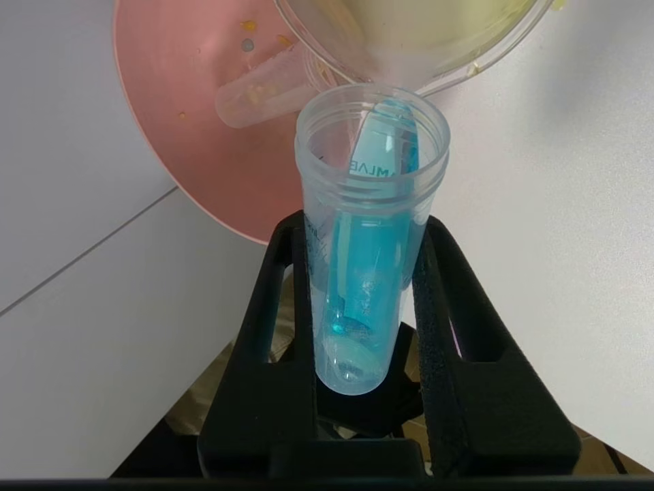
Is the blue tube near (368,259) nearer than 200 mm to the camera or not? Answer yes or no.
yes
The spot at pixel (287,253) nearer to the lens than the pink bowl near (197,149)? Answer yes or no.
yes
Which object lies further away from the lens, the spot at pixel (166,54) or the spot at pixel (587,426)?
the spot at pixel (587,426)
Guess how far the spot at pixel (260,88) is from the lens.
246 mm
